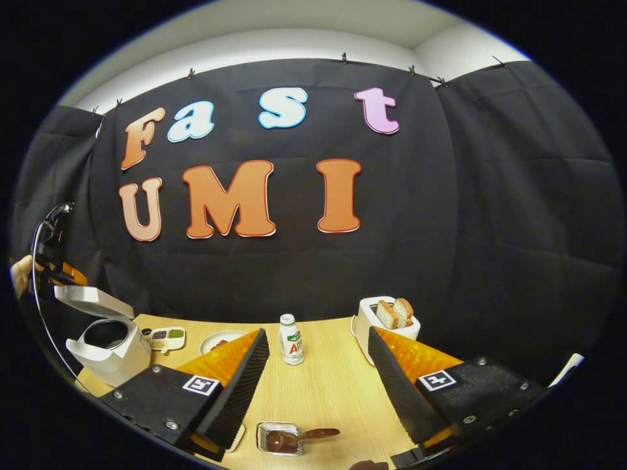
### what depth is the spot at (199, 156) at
67.8 cm

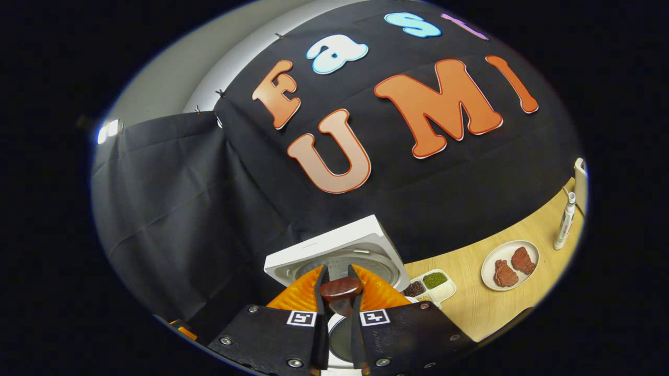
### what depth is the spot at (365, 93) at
45.6 cm

